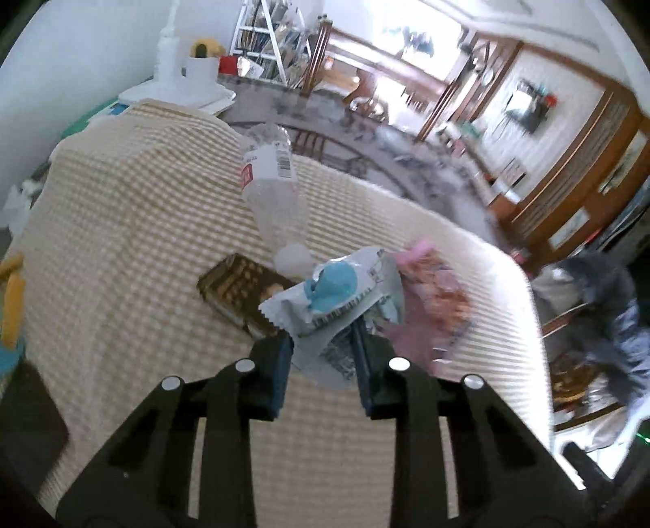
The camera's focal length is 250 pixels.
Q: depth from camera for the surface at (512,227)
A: About 211.5 centimeters
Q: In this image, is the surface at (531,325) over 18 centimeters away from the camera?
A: Yes
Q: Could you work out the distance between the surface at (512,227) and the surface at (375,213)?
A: About 265.2 centimeters
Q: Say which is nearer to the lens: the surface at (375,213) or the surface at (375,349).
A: The surface at (375,349)
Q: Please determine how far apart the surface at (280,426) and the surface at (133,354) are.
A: About 12.8 centimeters
